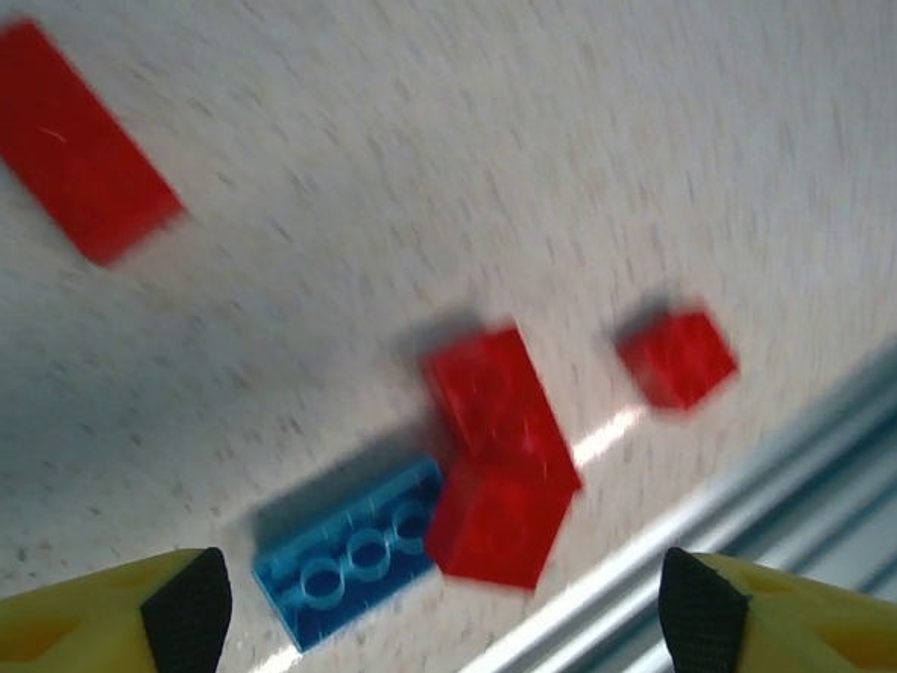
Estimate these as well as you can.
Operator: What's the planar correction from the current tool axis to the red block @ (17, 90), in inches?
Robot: 4.7 left and 2.6 up
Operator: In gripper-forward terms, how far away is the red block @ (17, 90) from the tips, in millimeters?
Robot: 109
